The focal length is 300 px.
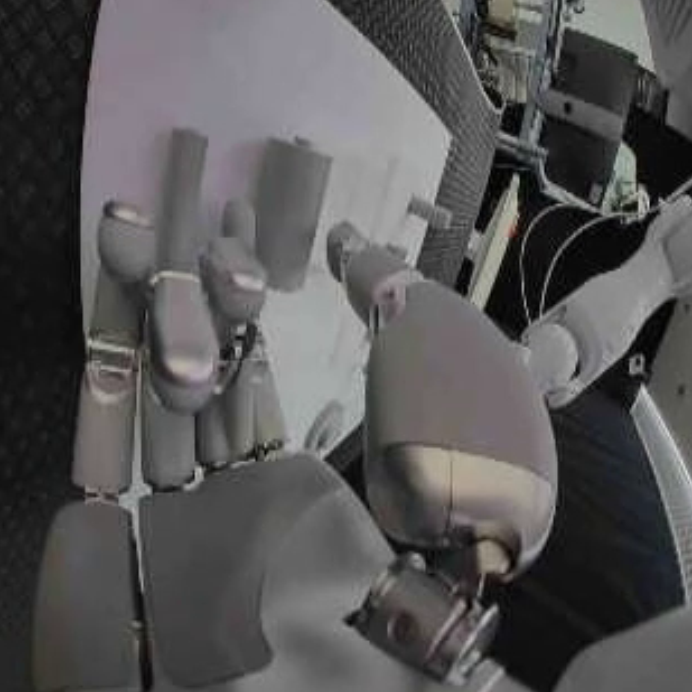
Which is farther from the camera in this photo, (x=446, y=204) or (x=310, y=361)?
(x=446, y=204)

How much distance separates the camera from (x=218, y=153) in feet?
0.389

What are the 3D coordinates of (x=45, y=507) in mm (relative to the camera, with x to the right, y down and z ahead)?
(-169, 89, 113)

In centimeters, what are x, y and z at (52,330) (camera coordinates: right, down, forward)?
(-12.5, 0.0, 8.9)

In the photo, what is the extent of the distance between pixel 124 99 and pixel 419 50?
259 mm

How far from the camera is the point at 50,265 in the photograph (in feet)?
0.258

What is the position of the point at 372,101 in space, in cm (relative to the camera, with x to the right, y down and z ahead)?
(2.5, -14.3, 19.3)

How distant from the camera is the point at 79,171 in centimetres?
7.5

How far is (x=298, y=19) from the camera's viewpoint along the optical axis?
0.383ft

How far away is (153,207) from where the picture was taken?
0.104 meters

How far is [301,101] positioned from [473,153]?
462 mm

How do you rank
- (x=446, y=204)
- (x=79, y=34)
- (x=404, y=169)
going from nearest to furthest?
(x=79, y=34), (x=404, y=169), (x=446, y=204)

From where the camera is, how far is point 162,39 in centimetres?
7.4

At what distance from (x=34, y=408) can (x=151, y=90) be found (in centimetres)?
13.1

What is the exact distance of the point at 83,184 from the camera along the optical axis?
7.5cm

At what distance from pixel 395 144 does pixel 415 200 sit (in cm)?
6.6

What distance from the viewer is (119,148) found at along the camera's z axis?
0.081 metres

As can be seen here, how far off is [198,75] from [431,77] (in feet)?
0.851

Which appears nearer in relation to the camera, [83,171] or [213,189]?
[83,171]

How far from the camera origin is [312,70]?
0.139 meters

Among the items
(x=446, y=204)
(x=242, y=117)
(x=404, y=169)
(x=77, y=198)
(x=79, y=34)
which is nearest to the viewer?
(x=79, y=34)

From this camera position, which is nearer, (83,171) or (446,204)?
(83,171)

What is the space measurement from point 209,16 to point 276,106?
0.175 ft
